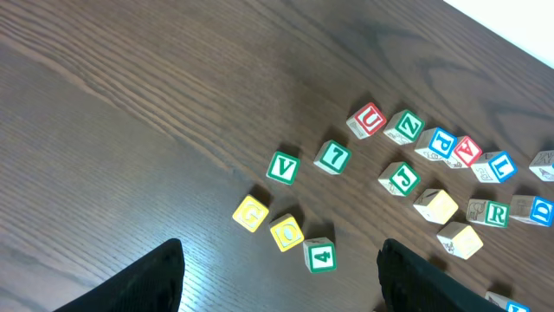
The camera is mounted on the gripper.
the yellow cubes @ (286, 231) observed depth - 12 inches
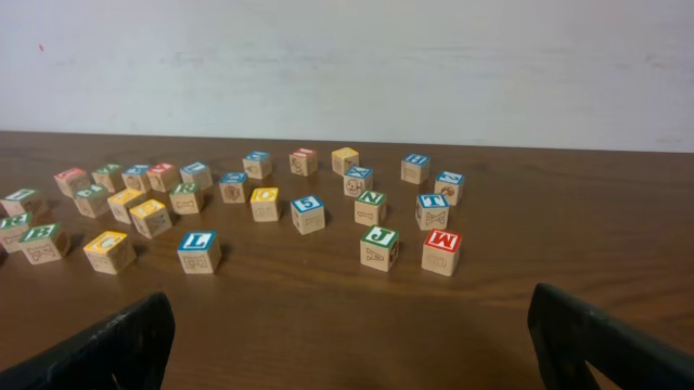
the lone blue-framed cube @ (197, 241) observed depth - 14 inches
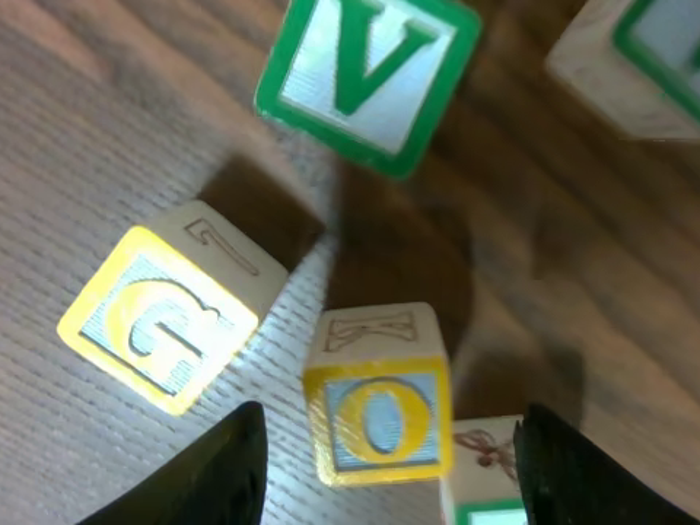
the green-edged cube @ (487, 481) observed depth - 4 inches
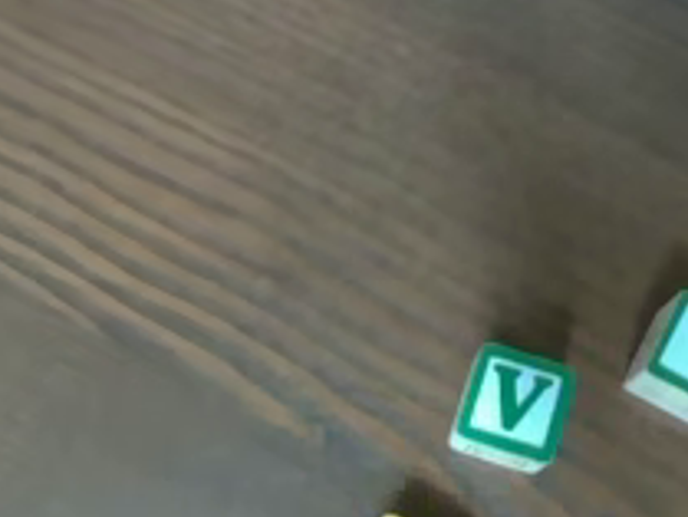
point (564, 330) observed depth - 14 inches
